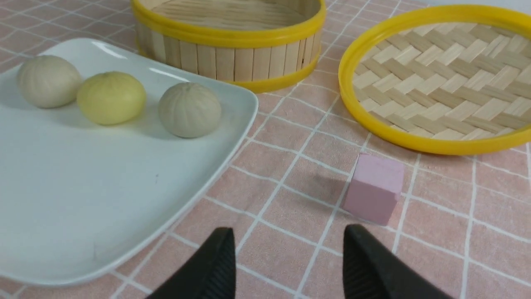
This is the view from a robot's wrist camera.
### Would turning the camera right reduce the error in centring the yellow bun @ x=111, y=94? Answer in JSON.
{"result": "no"}

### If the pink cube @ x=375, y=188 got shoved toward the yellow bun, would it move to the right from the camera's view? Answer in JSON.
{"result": "no"}

